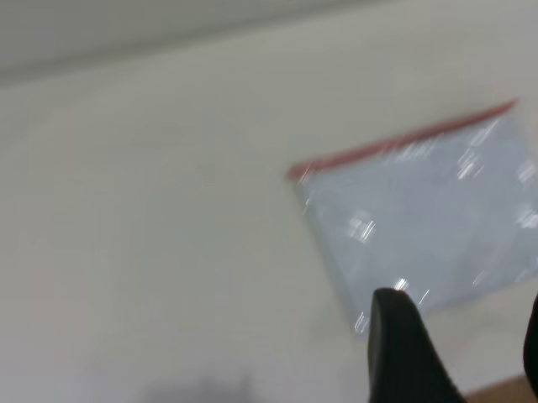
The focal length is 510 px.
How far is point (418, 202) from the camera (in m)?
0.573
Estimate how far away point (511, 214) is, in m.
0.580
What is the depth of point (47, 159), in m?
0.553
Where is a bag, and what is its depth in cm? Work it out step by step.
Location: (419, 218)
Edges: (401, 135), (453, 302)
Apparent size = √((453 − 401)² + (302 − 135)²) = 175 px
Real size ≈ 19.5 cm
Distance = focal length × real size ÷ apparent size = 510 × 19.5 ÷ 175 = 56.8 cm
